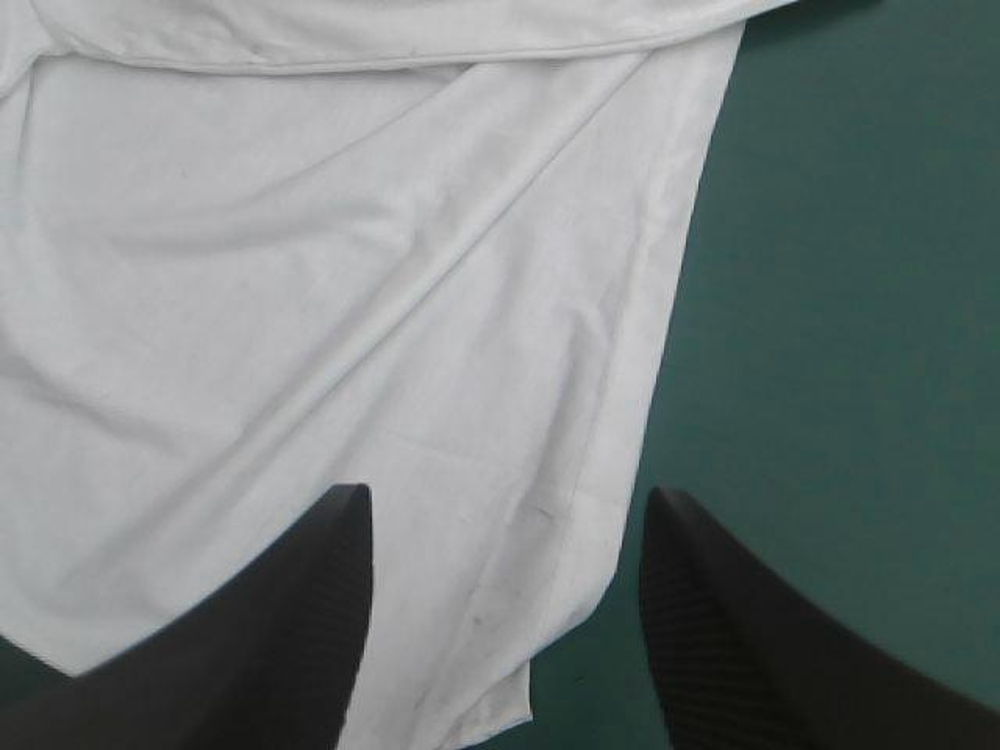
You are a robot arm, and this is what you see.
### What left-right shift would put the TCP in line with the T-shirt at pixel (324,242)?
Compared with the fingertips, the T-shirt at pixel (324,242) sits off to the side by 7.9 centimetres left.

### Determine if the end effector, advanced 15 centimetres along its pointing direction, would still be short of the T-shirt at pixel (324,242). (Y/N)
Y

